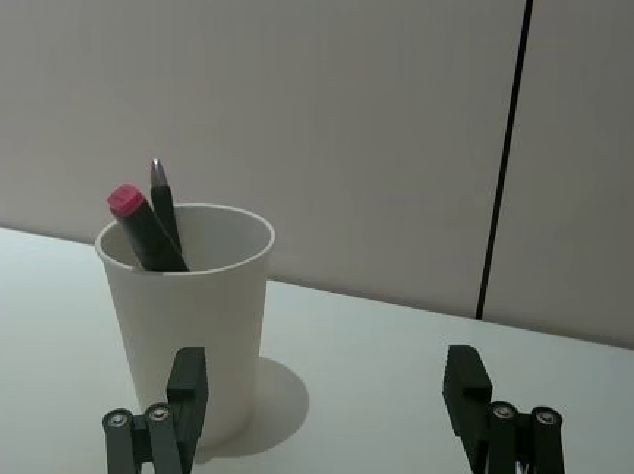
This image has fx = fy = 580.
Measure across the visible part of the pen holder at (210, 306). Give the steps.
True span ≈ 13.0 cm
Edges: (176, 207), (237, 431)
Span in the image = √((237 − 176)² + (431 − 207)²) = 232 px
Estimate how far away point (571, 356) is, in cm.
39.7
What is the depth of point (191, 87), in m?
0.453
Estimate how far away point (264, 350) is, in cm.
39.8
